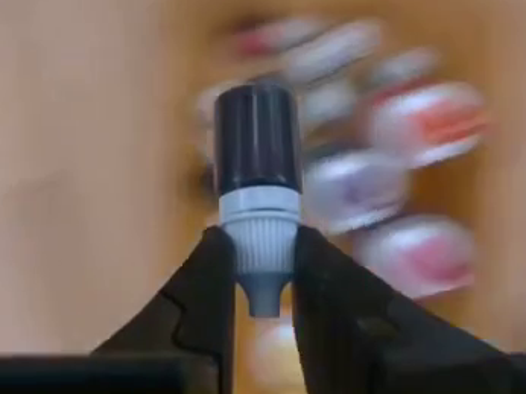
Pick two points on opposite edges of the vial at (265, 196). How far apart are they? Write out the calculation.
Real size: about 1.7 cm
Endpoints: (220, 199), (300, 194)
Apparent size = sqrt((300 - 220)^2 + (199 - 194)^2) = 80 px
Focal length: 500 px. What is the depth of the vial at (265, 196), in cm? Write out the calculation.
Distance from the camera = focal length * real size / apparent size = 500 * 1.7 / 80 = 10.6 cm
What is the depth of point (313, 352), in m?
0.083
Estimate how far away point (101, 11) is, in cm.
27.8
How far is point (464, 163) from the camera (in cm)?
26.4
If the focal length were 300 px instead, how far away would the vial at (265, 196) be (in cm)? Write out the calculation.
Distance from the camera = focal length * real size / apparent size = 300 * 1.7 / 80 = 6.4 cm
